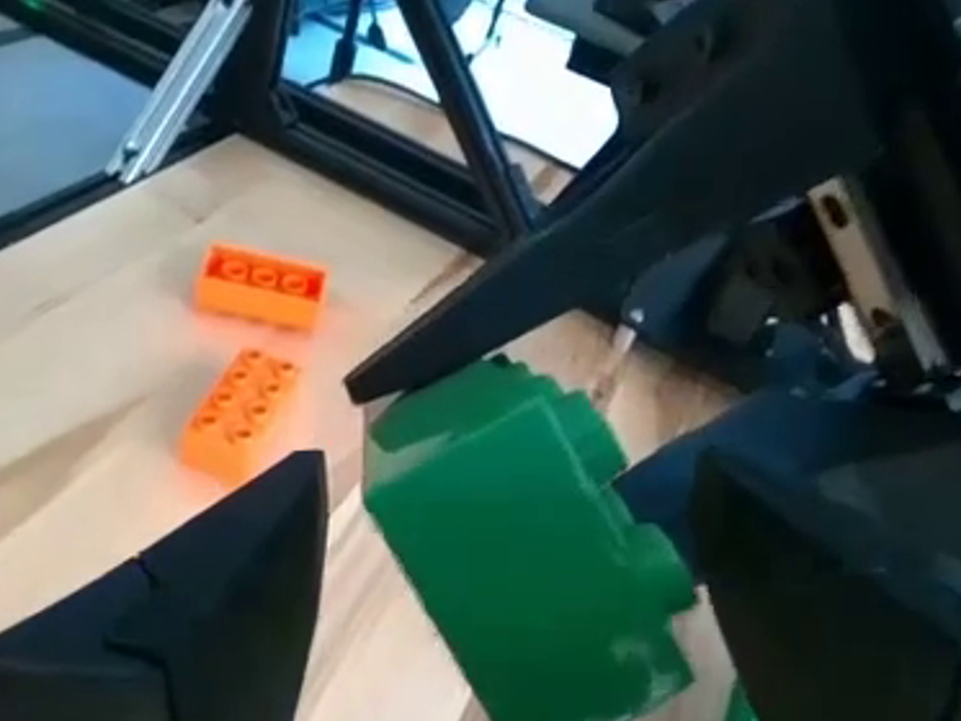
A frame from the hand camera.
Length of the glossy orange brick at <261, 287>?

6.4 cm

